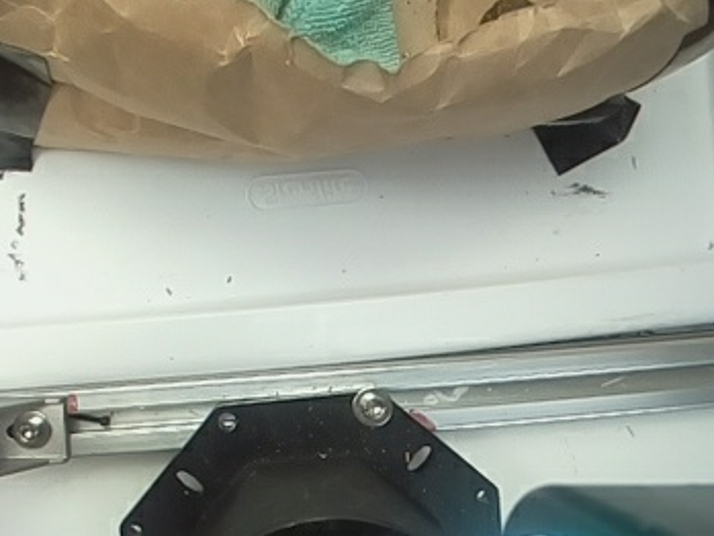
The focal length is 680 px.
Kindly provide the distance between pixel (371, 109) and pixel (424, 213).
Options: 12 cm | 6 cm
Answer: 12 cm
Pixel (424, 213) is how far from the camera?
Options: 30 cm | 19 cm
Answer: 30 cm
depth of pixel (41, 46)
Options: 72 cm | 34 cm | 16 cm | 8 cm
Answer: 16 cm
So how far away from us is pixel (371, 109) in this picture?
Options: 18 cm | 50 cm | 11 cm | 30 cm
Answer: 18 cm
Distance of pixel (195, 404) from the lens?
Options: 28 cm | 43 cm
Answer: 28 cm
Find the depth of pixel (39, 29).
Options: 8 cm | 30 cm | 4 cm | 16 cm
Answer: 16 cm
Where along the depth axis is pixel (492, 285), counting from the camera?
Options: 9 cm | 30 cm | 5 cm | 16 cm
Answer: 30 cm
What's the depth of pixel (230, 354) in this frame?
Options: 117 cm | 57 cm | 14 cm | 28 cm
Answer: 28 cm
